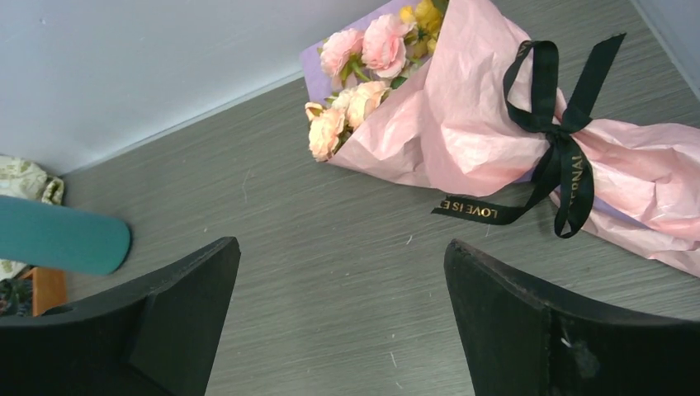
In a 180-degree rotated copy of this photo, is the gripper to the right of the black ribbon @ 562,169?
Yes.
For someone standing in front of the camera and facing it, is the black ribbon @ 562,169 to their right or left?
Left.
